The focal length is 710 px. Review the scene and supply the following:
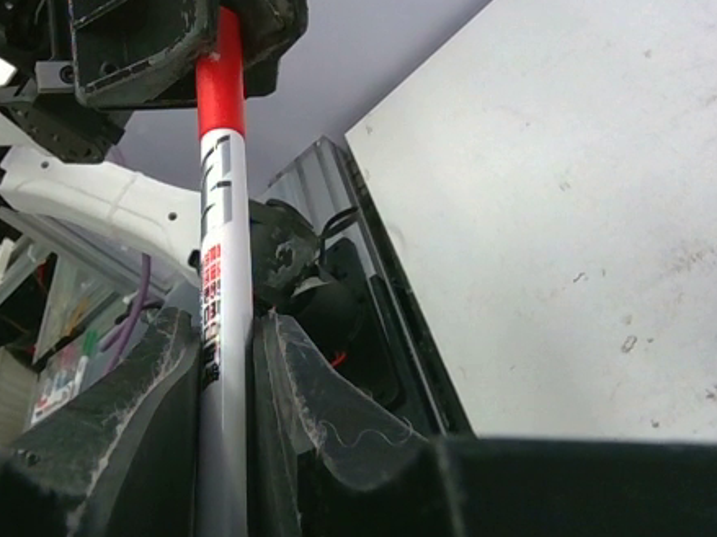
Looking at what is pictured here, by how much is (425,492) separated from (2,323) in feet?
5.357

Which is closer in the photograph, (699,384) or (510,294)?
(699,384)

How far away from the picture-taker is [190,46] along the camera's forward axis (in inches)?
6.45

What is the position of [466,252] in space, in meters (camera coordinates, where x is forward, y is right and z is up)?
(0.568, 0.080, 0.013)

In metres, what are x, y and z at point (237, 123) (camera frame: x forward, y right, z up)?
(0.160, -0.028, 0.034)

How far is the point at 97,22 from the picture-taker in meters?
0.200

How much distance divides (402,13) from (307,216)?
0.234 m

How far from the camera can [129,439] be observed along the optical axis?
7.6 centimetres

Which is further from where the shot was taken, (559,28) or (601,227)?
(559,28)

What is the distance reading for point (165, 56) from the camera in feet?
0.572

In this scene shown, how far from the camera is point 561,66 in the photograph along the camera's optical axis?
2.016 feet

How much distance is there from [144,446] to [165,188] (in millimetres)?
475

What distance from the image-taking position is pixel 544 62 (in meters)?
0.632

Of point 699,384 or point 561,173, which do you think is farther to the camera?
point 561,173

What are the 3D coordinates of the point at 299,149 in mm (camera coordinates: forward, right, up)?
(821, -70, 139)

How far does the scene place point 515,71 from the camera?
65.4 centimetres

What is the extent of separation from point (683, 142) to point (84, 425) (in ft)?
1.598

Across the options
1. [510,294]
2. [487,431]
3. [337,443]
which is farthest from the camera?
[510,294]

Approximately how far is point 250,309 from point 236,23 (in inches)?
3.14

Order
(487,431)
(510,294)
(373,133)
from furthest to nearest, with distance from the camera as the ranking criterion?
1. (373,133)
2. (510,294)
3. (487,431)

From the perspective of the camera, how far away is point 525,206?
55.6 centimetres

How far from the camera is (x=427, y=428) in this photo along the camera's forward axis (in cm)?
50.1

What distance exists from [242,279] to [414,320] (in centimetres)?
43.9
